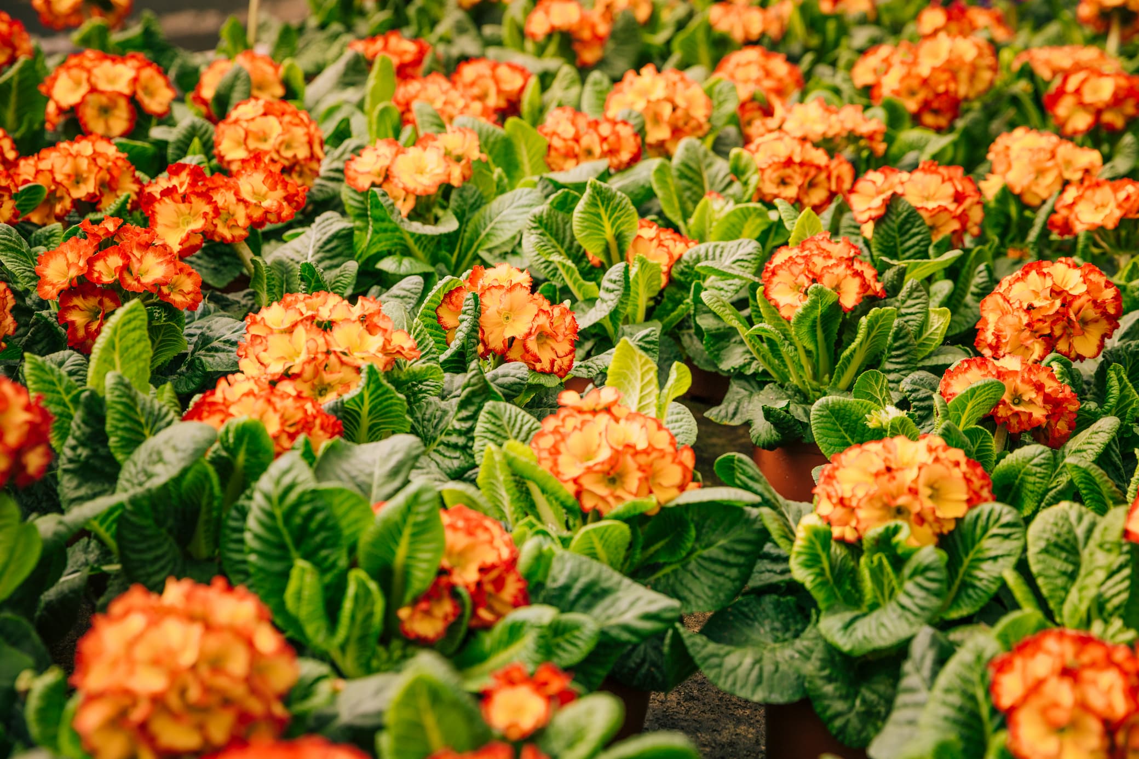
The range from the camera to the green leaf near [122, 349] is 775 mm.
Of the two, the flower head near [612, 452] and the spot at pixel [132, 631], the farther is the flower head near [612, 452].
The z-distance from the camera to the cluster of blossoms near [321, 342] is 789 mm.
From where the picture was taken, the yellow-orange bloom near [899, 487] is about 729 mm away.
